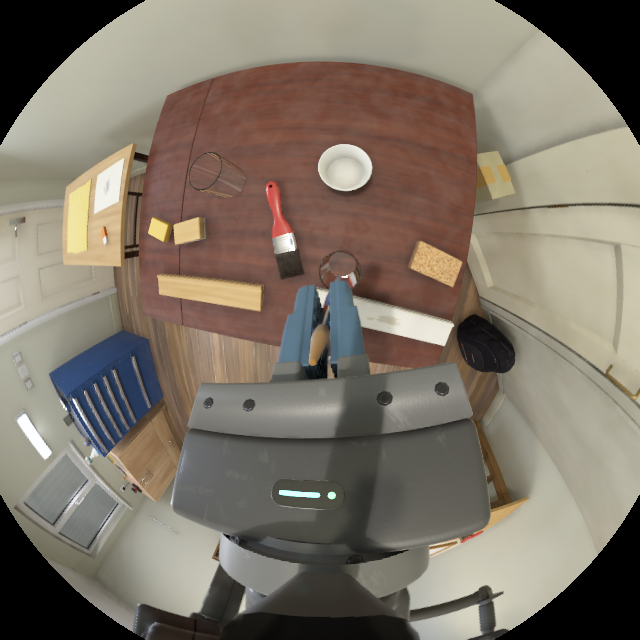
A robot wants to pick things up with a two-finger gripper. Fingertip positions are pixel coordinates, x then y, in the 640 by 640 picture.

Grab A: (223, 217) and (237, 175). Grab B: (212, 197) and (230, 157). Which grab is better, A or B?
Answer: B

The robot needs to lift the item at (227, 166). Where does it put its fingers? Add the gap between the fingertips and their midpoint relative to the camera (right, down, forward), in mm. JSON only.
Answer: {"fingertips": [[211, 197], [232, 158]], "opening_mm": 90, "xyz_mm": [-197, -285, 345]}

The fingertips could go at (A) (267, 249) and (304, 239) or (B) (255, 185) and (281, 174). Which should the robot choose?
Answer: A

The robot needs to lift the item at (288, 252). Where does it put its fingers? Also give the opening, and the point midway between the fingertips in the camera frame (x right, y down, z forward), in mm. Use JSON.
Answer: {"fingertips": [[269, 231], [296, 223]], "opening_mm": 63, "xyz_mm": [-81, -200, 442]}

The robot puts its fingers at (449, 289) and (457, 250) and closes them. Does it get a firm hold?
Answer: No

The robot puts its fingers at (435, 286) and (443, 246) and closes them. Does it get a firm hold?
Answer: Yes

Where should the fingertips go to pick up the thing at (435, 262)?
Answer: [[427, 281], [440, 246]]

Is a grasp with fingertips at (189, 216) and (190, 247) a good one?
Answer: Yes

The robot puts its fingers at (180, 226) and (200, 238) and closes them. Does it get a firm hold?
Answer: No

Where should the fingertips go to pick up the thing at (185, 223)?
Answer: [[191, 217], [192, 245]]

